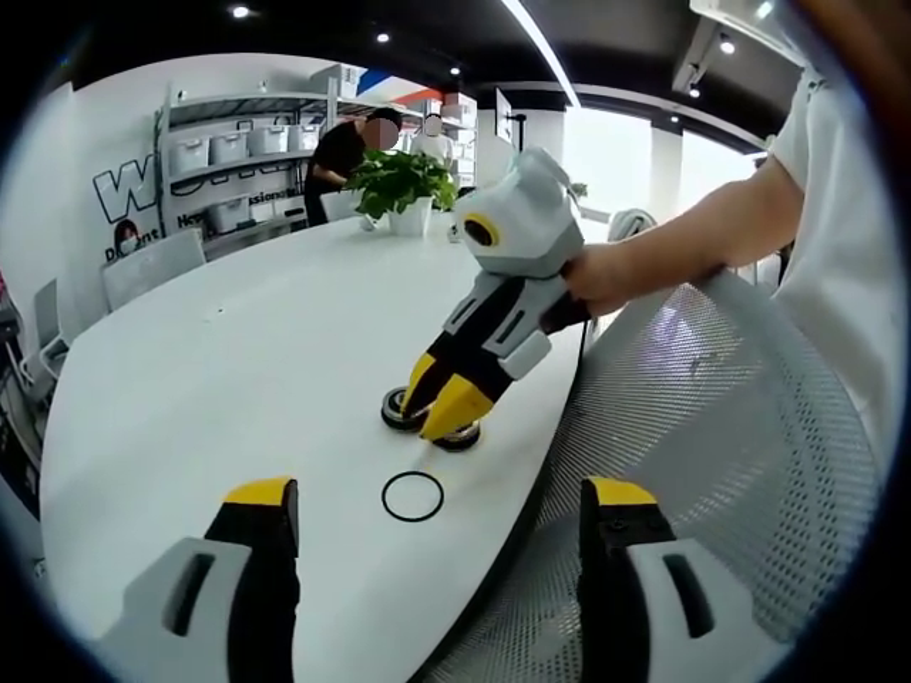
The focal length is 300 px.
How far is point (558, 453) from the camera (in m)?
0.269
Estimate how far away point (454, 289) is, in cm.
53.2
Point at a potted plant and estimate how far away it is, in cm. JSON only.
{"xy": [400, 184], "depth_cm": 80.0}
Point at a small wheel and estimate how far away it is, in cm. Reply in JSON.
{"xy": [457, 441], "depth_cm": 23.3}
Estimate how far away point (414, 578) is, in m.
0.146
